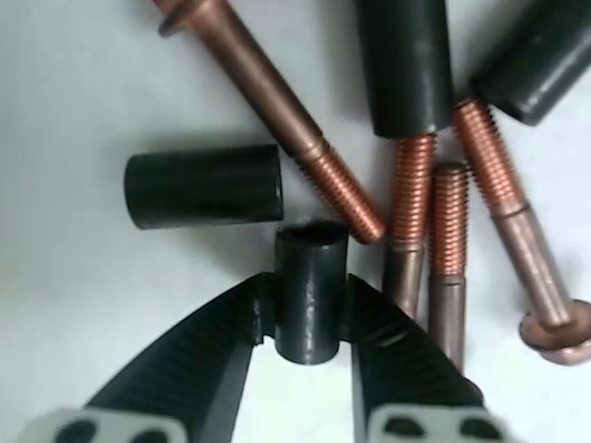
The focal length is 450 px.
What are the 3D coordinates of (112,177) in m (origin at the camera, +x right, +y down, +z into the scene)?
(-0.046, -0.011, 0.113)

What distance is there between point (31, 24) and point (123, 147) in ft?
0.104

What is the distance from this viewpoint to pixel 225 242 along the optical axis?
12.0 cm

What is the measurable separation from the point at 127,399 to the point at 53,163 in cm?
6.0

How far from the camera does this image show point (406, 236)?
4.38 inches

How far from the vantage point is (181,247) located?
0.120 metres

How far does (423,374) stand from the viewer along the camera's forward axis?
0.291 ft

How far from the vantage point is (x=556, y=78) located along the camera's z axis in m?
0.090

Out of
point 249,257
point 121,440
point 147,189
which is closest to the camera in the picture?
point 121,440

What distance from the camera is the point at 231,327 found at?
105 mm

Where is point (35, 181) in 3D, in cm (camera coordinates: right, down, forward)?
(-6.4, -1.0, 11.1)

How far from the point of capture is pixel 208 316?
109mm

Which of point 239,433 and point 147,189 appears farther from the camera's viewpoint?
point 239,433

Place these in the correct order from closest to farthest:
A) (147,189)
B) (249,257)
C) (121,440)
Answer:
(121,440), (147,189), (249,257)

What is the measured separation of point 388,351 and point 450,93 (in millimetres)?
57

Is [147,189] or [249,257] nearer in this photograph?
[147,189]

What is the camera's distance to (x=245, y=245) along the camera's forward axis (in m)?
0.121

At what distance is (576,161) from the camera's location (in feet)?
0.357

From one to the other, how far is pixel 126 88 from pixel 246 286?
5.7cm

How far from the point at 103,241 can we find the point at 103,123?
1.23 inches

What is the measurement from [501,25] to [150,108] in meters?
0.081

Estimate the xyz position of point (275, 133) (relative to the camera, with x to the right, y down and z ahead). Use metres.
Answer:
(-0.004, -0.020, 0.101)
